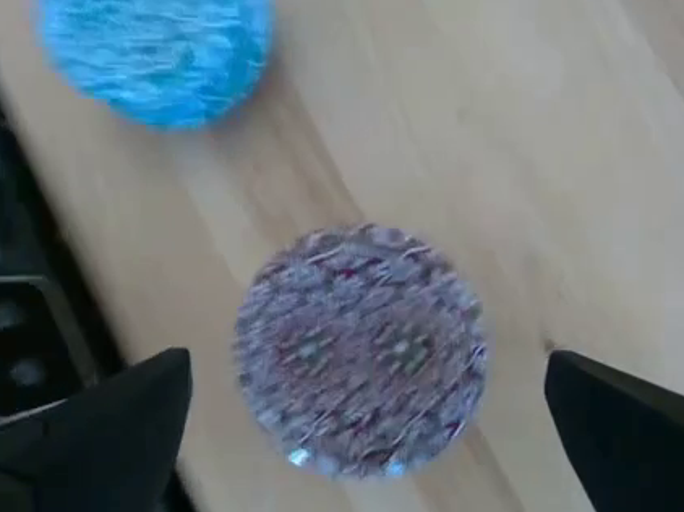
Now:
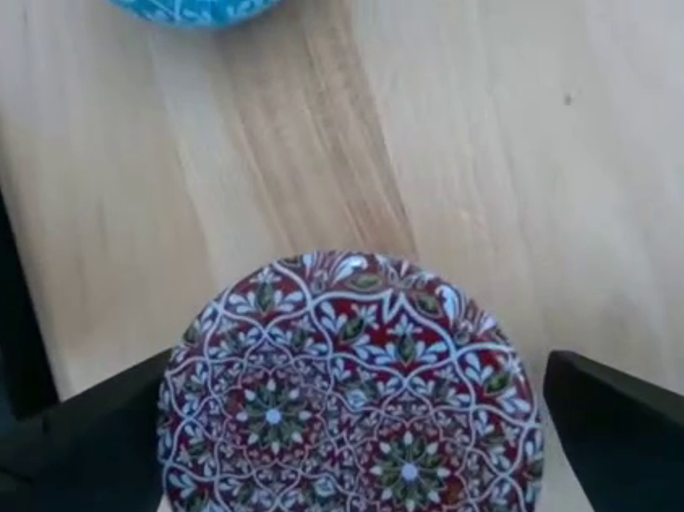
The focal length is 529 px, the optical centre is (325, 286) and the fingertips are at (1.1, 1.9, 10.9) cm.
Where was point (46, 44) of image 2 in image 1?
[96, 161]
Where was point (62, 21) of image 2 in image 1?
[105, 143]
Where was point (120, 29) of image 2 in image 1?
[146, 141]
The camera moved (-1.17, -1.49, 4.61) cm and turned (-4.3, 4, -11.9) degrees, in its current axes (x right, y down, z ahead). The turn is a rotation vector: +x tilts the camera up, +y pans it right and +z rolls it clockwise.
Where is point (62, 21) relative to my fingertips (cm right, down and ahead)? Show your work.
In image 1: (105, 143)
Lens distortion: small
Corrected for the turn = (105, 143) rotated by (4.3, -4, 11.9) degrees = (95, 45)
Disparity in x = 95 - 62 = 33 px
Pixels from centre = 95 - 325 = -230 px
Depth = (focal length * move right - pixels from centre * move ahead) / disparity = (529 * (-1.17) - (-230) * 4.61) / 33 = (-618.93 - (-1060.3)) / 33 = 441.37 / 33 = 13.4 cm
Right of the camera = (x - centre x) * depth / focal length = (62 - 325) * 13.4 / 529 = -6.7 cm
Down from the camera = (y - centre y) * depth / focal length = (21 - 286) * 13.4 / 529 = -6.7 cm
From the fingertips = (right, down, depth) - fingertips = (-6.7, -6.7, 13.4) - (1.1, 1.9, 10.9) = (-7.8, -8.6, 2.5) cm
Between the fingers? no
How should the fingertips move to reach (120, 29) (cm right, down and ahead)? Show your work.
In image 1: (146, 141)
Lens distortion: small
Corrected for the turn = (146, 141) rotated by (4.3, -4, 11.9) degrees = (139, 53)
Disparity in y = 53 - 29 = 24 px
Pixels from centre = 53 - 286 = -233 px
Depth = (focal length * move down - pixels from centre * move ahead) / disparity = (529 * (-1.49) - (-233) * 4.61) / 24 = (-788.21 - (-1074.13)) / 24 = 285.92 / 24 = 11.9 cm
Right of the camera = (x - centre x) * depth / focal length = (120 - 325) * 11.9 / 529 = -4.6 cm
Down from the camera = (y - centre y) * depth / focal length = (29 - 286) * 11.9 / 529 = -5.8 cm
From the fingertips = (right, down, depth) - fingertips = (-4.6, -5.8, 11.9) - (1.1, 1.9, 10.9) = (-5.7, -7.7, 1.0) cm
Between the fingers? no
